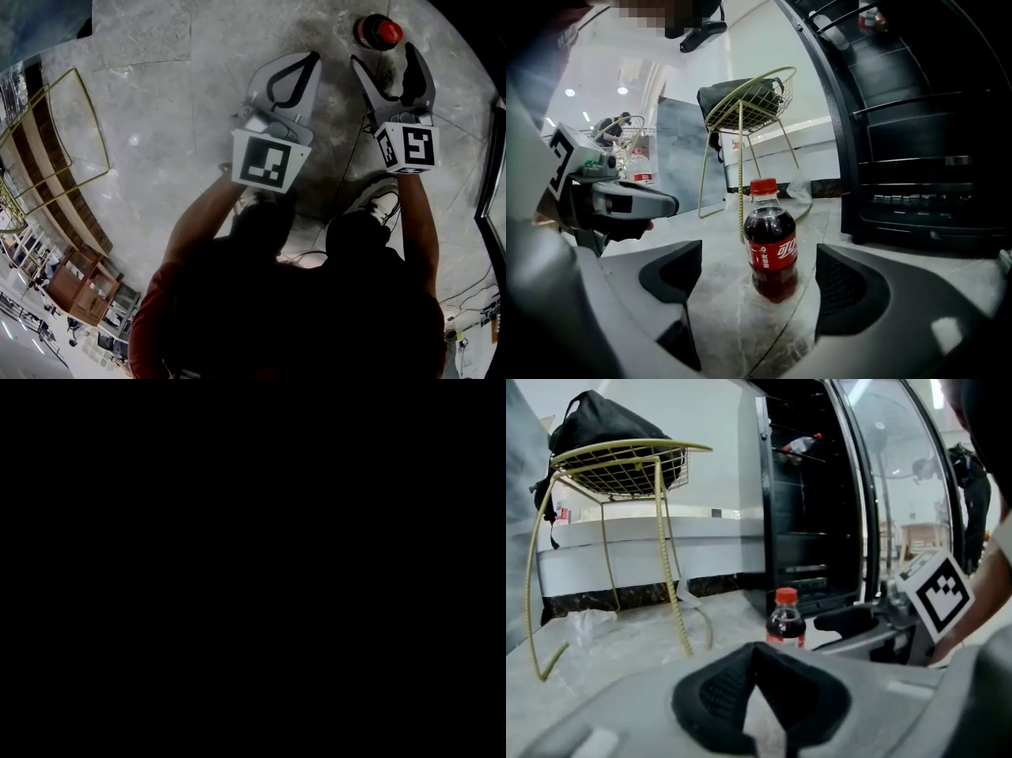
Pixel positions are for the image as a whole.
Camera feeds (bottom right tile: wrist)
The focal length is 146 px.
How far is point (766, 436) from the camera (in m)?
0.323
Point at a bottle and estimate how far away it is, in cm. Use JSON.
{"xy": [786, 620], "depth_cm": 19.0}
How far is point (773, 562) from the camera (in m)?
0.367
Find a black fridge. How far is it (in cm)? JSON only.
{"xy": [812, 488], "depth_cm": 61.7}
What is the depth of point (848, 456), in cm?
38.7
